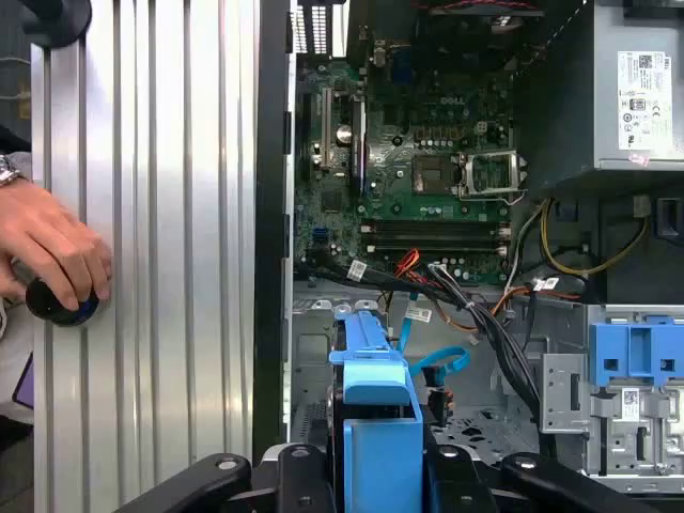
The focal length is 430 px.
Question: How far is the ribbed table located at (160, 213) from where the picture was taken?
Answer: approx. 47.7 centimetres

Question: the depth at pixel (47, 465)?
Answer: approx. 46.7 centimetres

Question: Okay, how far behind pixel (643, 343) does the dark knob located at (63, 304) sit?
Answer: approx. 9.6 centimetres

